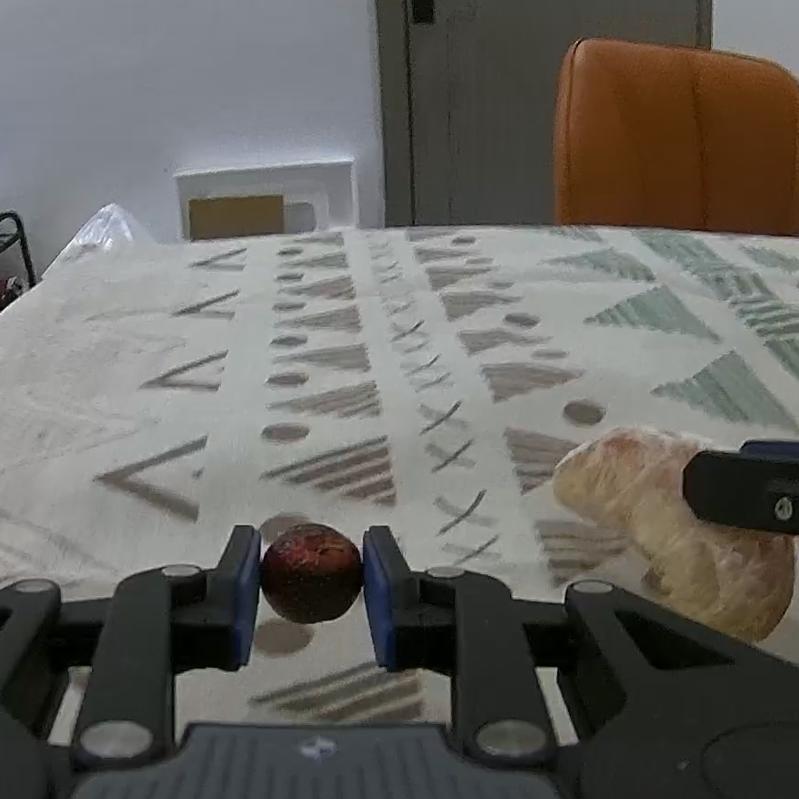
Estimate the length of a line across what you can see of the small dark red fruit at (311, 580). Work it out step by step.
True size: about 2.1 cm
Edge pixels: (311, 522), (311, 624)
Size in the image = 624 - 522 = 102 px
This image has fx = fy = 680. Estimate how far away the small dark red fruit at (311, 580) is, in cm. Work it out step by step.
Depth = focal length * true size / size in the image = 680 * 2.1 / 102 = 14.0 cm
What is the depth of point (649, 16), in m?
1.366
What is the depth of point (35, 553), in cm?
22.1
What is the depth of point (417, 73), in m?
1.501
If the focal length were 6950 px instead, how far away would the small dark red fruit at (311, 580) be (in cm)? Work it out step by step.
Depth = focal length * true size / size in the image = 6950 * 2.1 / 102 = 143.1 cm
